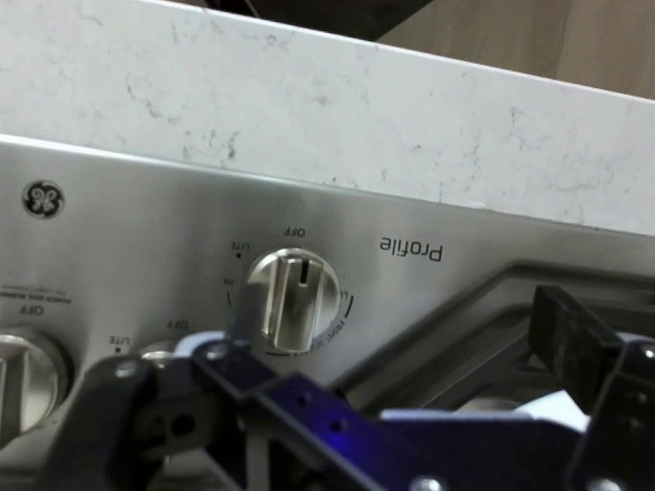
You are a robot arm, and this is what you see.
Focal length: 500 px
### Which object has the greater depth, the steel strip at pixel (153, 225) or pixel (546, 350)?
I'd go with the steel strip at pixel (153, 225).

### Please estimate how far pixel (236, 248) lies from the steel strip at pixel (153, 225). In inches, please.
I get 1.5in.

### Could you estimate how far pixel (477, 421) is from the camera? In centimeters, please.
9.7cm, roughly.

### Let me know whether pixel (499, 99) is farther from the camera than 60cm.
No.

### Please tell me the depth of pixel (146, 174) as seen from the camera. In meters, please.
That's 0.213m.

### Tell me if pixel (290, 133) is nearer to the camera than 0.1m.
No.

